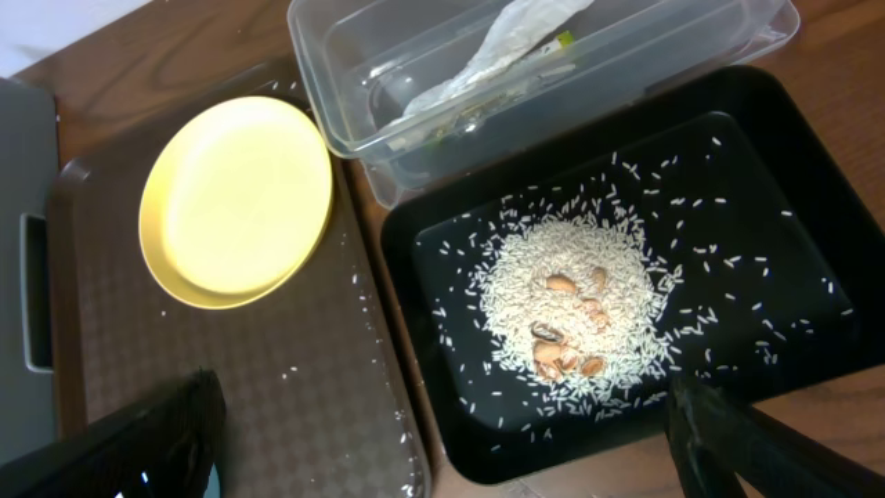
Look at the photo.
1. If the gripper wants to line up with the black tray at column 769, row 170, which way should it move laterally?
right
2. State whether the yellow plate at column 238, row 188 lies to the right or left of the black tray at column 769, row 170 as seen in the image.
left
3. in the image, relative to the black tray at column 769, row 170, is the brown tray at column 321, row 430 left or right?
left
4. Vertically in the frame, which direction is the brown tray at column 321, row 430 from the yellow plate at column 238, row 188: down or up?
down
